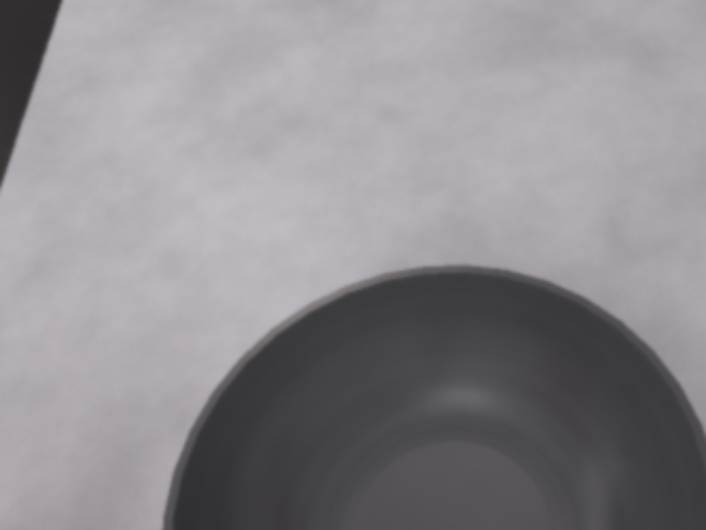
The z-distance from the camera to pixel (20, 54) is 1.740 metres.
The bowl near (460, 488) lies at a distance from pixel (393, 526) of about 0.026 metres.
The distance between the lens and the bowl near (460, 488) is 0.263 metres.
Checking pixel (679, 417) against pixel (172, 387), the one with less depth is pixel (679, 417).
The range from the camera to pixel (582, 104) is 0.358 metres.
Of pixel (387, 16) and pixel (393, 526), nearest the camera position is pixel (393, 526).
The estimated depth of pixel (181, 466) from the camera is 0.244 metres.
